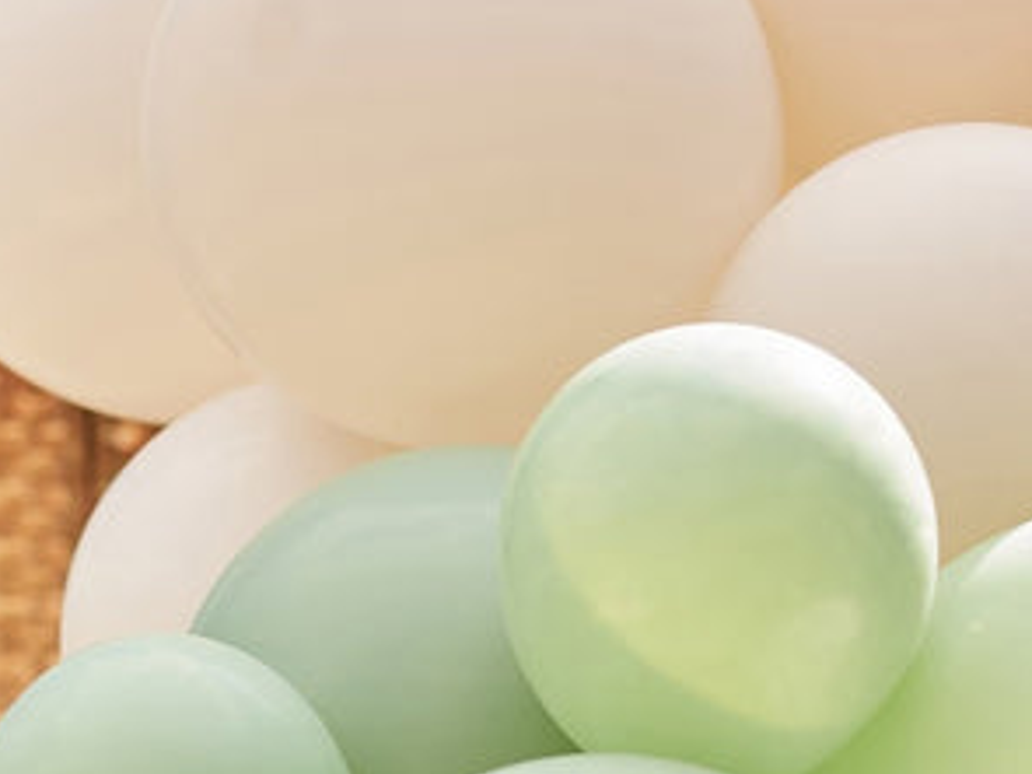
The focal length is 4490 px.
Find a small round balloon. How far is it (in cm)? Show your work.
Pixel: (718, 551)
Opposite edges: (711, 765), (725, 327)
Size in pixels = sqrt((725 - 711)^2 + (765 - 327)^2) = 438 px
True size: about 13.1 cm
Distance from the camera = focal length * true size / size in pixels = 4490 * 13.1 / 438 = 134.3 cm
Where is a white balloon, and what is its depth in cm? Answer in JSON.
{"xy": [64, 106], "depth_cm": 171.0}
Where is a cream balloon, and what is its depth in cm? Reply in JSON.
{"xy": [456, 127], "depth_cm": 150.4}
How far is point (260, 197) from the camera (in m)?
1.526
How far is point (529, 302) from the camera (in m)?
1.529
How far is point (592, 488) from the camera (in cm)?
134.0
